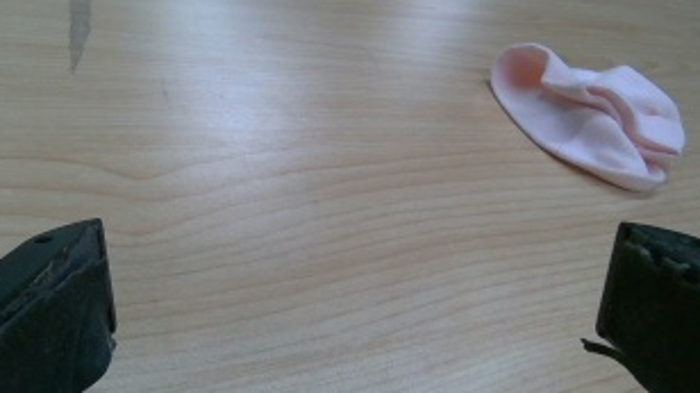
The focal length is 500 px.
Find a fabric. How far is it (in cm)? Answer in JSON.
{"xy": [601, 119], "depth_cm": 23.5}
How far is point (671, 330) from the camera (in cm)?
7.4
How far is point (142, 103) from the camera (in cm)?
19.1
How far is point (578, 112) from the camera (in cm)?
24.0
